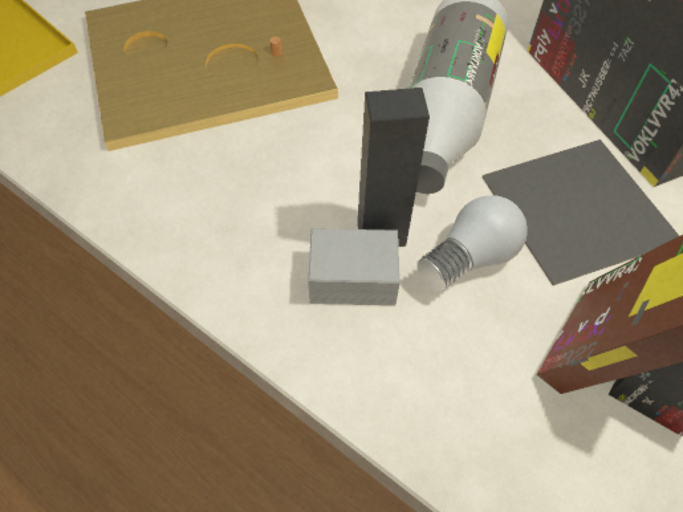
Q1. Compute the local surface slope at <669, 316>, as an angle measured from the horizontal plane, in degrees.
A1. 71

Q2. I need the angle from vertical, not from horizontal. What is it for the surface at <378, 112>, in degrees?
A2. 89

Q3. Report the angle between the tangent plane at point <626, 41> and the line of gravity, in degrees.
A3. 0

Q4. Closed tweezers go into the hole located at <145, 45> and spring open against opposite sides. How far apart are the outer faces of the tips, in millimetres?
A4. 39

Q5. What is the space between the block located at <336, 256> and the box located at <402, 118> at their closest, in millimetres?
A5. 3

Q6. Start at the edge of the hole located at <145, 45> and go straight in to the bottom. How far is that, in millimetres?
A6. 5

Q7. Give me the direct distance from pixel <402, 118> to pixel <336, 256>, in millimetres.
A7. 105

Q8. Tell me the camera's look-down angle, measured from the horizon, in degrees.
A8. 57

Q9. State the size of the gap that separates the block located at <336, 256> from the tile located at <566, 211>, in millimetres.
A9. 90

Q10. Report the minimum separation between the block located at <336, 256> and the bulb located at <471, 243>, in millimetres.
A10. 12

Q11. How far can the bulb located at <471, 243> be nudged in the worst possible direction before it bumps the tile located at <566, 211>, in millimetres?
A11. 13

